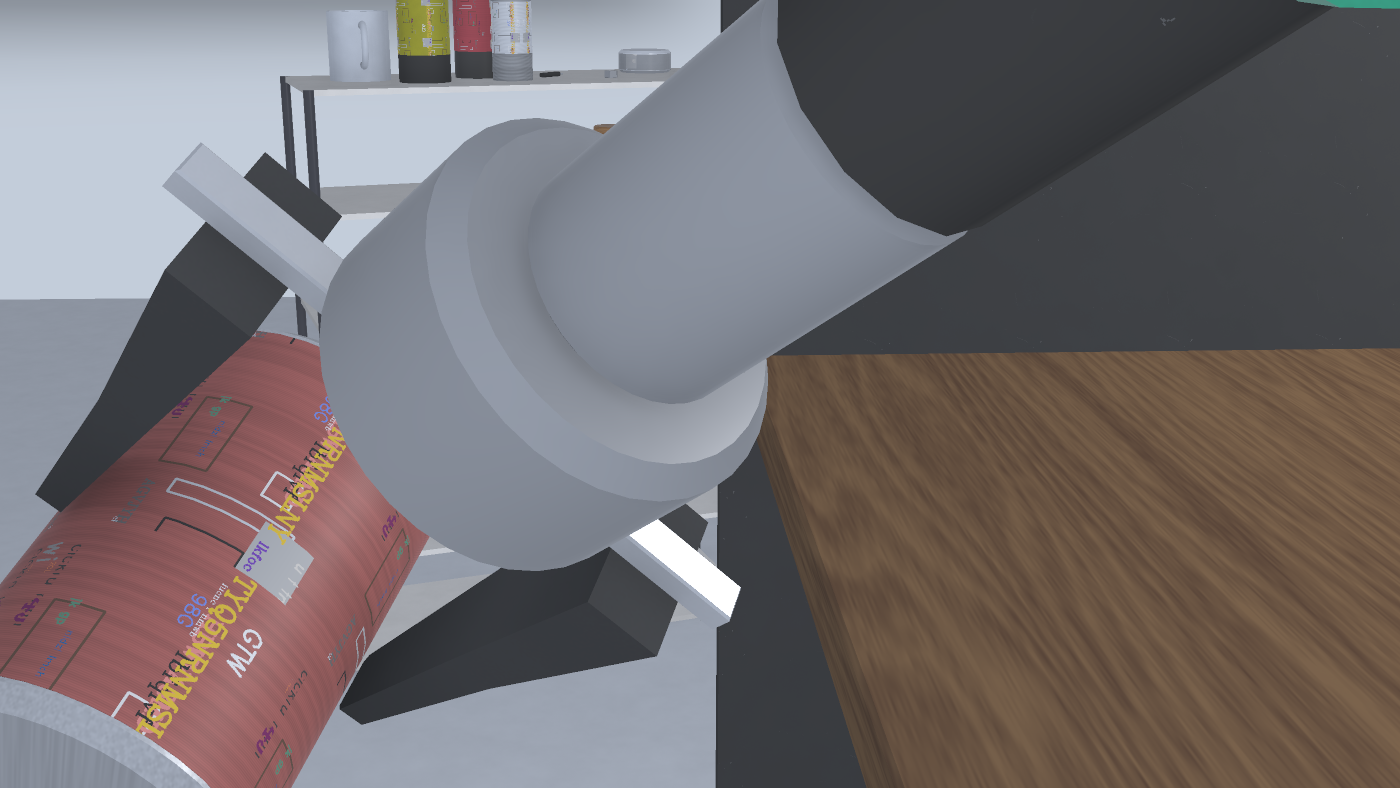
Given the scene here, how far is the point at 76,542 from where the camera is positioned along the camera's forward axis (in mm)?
308

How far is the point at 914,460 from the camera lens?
0.715 metres

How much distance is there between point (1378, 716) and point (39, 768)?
383 mm

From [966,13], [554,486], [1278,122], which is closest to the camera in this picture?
[966,13]

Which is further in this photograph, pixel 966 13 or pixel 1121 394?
pixel 1121 394

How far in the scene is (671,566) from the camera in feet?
0.916

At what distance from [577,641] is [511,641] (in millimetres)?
16

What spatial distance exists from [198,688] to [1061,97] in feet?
0.672

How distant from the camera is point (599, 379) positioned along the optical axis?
0.227m

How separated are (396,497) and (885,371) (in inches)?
25.71

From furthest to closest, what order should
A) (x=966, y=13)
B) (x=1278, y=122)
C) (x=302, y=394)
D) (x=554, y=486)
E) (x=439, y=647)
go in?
(x=1278, y=122) > (x=302, y=394) > (x=439, y=647) > (x=554, y=486) > (x=966, y=13)

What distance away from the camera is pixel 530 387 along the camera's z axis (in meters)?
0.218

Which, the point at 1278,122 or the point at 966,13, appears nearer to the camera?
the point at 966,13

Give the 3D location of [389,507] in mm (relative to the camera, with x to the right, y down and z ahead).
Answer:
(-70, 26, 344)

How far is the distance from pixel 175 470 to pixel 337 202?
2.007 m

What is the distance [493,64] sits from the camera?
7.453ft

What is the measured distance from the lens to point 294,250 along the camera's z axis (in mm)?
253

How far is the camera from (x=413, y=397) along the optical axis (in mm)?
225

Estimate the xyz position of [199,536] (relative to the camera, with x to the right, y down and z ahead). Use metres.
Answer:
(-0.102, 0.029, 0.309)

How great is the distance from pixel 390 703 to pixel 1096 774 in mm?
214

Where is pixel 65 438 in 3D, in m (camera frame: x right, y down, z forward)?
(-1.449, 0.102, 3.470)

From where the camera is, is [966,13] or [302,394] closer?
[966,13]

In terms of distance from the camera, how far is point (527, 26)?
2.254 metres
